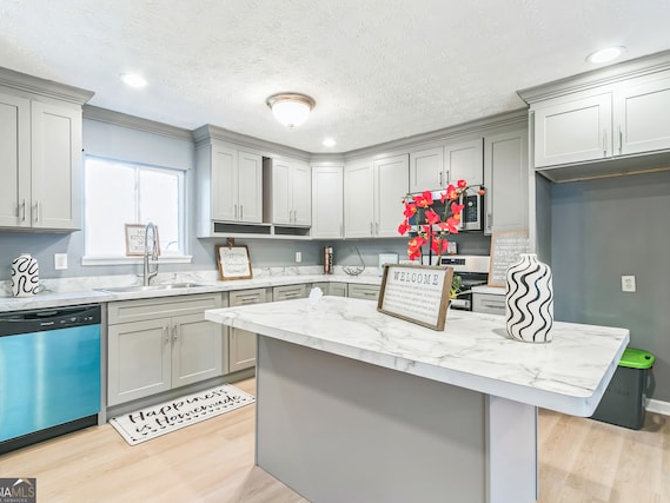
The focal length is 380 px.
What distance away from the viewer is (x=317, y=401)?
1779 mm

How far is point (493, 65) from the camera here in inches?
96.3

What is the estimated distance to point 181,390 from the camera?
3186 mm

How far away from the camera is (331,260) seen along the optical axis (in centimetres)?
504

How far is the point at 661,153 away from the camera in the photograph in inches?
93.9

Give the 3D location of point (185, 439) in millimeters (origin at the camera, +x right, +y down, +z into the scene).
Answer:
(-981, 1236, 2478)

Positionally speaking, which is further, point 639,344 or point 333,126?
point 333,126

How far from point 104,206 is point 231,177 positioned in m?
1.15

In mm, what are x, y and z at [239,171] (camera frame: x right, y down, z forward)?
(-983, -825, 3889)

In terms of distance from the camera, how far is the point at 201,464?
7.18 feet

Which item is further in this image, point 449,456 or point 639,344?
point 639,344

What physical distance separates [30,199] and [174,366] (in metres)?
1.59

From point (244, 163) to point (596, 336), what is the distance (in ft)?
11.3

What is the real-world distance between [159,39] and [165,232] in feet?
6.52

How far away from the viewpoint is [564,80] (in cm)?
263

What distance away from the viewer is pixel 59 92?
2.71m

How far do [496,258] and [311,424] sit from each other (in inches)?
93.1

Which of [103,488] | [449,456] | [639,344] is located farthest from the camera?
[639,344]

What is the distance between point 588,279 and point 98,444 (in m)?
3.78

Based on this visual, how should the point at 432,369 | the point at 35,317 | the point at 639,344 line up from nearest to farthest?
the point at 432,369, the point at 35,317, the point at 639,344

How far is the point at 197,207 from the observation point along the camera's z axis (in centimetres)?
384

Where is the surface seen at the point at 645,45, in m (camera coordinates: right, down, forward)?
(1.83, -1.21, 2.20)

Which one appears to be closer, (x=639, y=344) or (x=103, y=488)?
(x=103, y=488)
